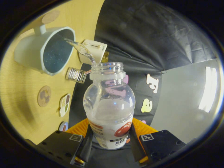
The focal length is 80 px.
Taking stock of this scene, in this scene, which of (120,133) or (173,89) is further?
(173,89)

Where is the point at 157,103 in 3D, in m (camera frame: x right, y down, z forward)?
(0.929, 0.445, 1.314)

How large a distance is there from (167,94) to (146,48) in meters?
1.235

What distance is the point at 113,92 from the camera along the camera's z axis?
0.267 ft

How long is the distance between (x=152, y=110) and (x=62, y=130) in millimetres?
1435

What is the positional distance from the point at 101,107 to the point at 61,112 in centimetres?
40.9

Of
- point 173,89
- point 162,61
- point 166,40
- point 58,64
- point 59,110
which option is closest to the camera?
point 58,64

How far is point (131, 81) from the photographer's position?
1.083 metres

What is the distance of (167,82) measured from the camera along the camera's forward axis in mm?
1422

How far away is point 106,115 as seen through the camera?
0.077 metres

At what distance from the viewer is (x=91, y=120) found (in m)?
0.083

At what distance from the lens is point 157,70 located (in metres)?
1.409

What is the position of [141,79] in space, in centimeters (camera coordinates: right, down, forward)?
(48.7, -9.7, 117.8)

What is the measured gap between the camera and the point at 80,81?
42.4cm

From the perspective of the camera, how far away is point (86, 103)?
86mm

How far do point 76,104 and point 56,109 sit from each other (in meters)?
0.472

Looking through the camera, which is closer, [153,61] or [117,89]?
[117,89]
